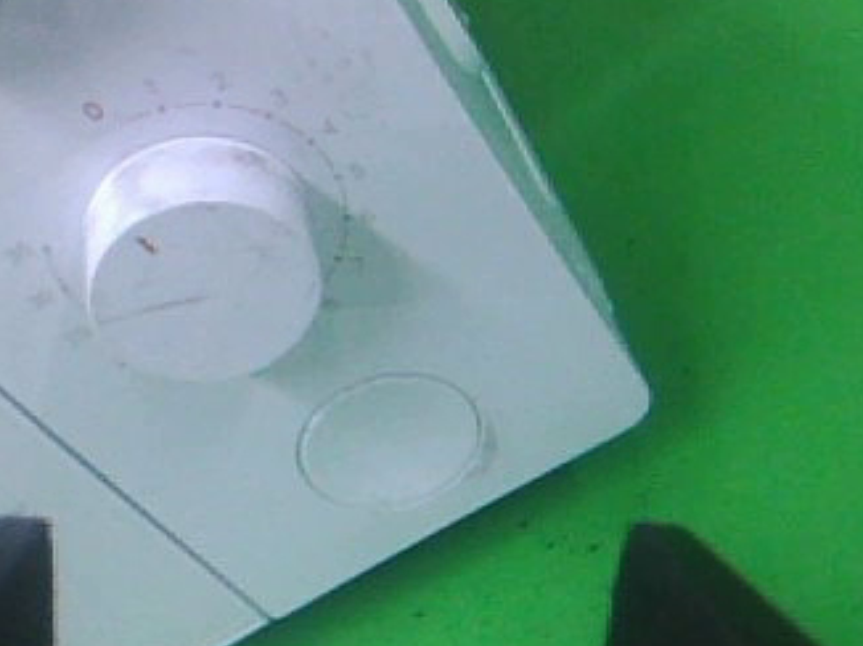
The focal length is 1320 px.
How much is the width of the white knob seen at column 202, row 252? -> My estimate is 3.4 cm.
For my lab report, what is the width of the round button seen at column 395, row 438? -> 3.6 cm wide.
